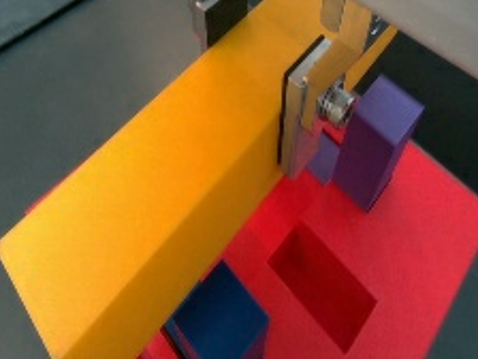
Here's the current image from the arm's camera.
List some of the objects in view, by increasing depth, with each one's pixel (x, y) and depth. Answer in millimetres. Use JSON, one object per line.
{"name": "purple block", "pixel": [380, 127], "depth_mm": 187}
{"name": "purple block", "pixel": [323, 165], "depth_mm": 255}

